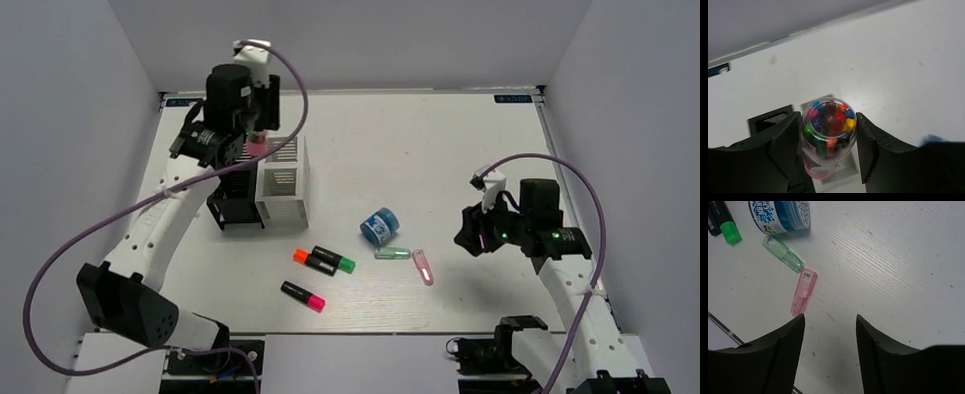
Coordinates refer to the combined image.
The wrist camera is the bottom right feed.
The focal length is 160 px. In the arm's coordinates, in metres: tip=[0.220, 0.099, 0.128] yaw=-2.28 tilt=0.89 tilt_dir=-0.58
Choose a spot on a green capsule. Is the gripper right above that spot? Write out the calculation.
Green capsule: at (783, 253)
Going straight down, the gripper lands at: (843, 309)
Gap right in the picture ~ -0.102 m
Gap up in the picture ~ 0.094 m
Picture right, in the arm's axes = (cos(yaw), sin(yaw)) = (cos(-2.28), sin(-2.28)) = (-0.651, -0.759)
Picture up, in the arm's axes = (-sin(yaw), cos(yaw)) = (0.759, -0.651)
Move = gap right * picture right + gap up * picture up = -0.102 * (-0.651, -0.759) + 0.094 * (0.759, -0.651) = (0.138, 0.016) m
Goal = tip + move = (0.220, 0.099) + (0.138, 0.016) = (0.358, 0.115) m
Length of the move = sqrt(0.138**2 + 0.016**2) = 0.139 m
Lined up (within 0.02 m)? 0.139 >= 0.02, so no
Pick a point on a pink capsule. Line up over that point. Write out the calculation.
Pink capsule: at (804, 292)
Going straight down, the gripper lands at: (843, 309)
Gap right in the picture ~ -0.065 m
Gap up in the picture ~ 0.028 m
Picture right, in the arm's axes = (cos(yaw), sin(yaw)) = (cos(-2.28), sin(-2.28)) = (-0.651, -0.759)
Picture up, in the arm's axes = (-sin(yaw), cos(yaw)) = (0.759, -0.651)
Move = gap right * picture right + gap up * picture up = -0.065 * (-0.651, -0.759) + 0.028 * (0.759, -0.651) = (0.064, 0.031) m
Goal = tip + move = (0.220, 0.099) + (0.064, 0.031) = (0.284, 0.130) m
Length of the move = sqrt(0.064**2 + 0.031**2) = 0.071 m
Already lined up (within 0.02 m)? 0.071 >= 0.02, so no
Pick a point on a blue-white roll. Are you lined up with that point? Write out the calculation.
Blue-white roll: at (780, 217)
Going straight down, the gripper lands at: (843, 309)
Gap right in the picture ~ -0.086 m
Gap up in the picture ~ 0.133 m
Picture right, in the arm's axes = (cos(yaw), sin(yaw)) = (cos(-2.28), sin(-2.28)) = (-0.651, -0.759)
Picture up, in the arm's axes = (-sin(yaw), cos(yaw)) = (0.759, -0.651)
Move = gap right * picture right + gap up * picture up = -0.086 * (-0.651, -0.759) + 0.133 * (0.759, -0.651) = (0.157, -0.021) m
Goal = tip + move = (0.220, 0.099) + (0.157, -0.021) = (0.377, 0.078) m
Length of the move = sqrt(0.157**2 + (-0.021)**2) = 0.158 m
Lined up (within 0.02 m)? 0.158 >= 0.02, so no
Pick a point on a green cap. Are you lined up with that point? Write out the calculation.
Green cap: at (730, 233)
Going straight down, the gripper lands at: (843, 309)
Gap right in the picture ~ -0.202 m
Gap up in the picture ~ 0.132 m
Picture right, in the arm's axes = (cos(yaw), sin(yaw)) = (cos(-2.28), sin(-2.28)) = (-0.651, -0.759)
Picture up, in the arm's axes = (-sin(yaw), cos(yaw)) = (0.759, -0.651)
Move = gap right * picture right + gap up * picture up = -0.202 * (-0.651, -0.759) + 0.132 * (0.759, -0.651) = (0.232, 0.067) m
Goal = tip + move = (0.220, 0.099) + (0.232, 0.067) = (0.452, 0.166) m
Length of the move = sqrt(0.232**2 + 0.067**2) = 0.241 m
Lined up (within 0.02 m)? 0.241 >= 0.02, so no
